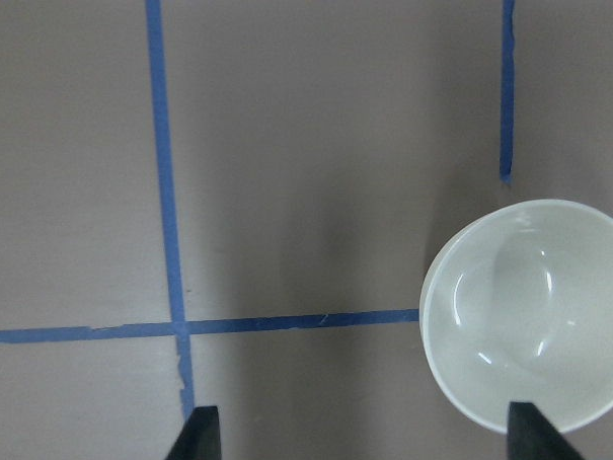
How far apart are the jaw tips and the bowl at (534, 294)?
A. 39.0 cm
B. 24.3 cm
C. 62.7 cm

B

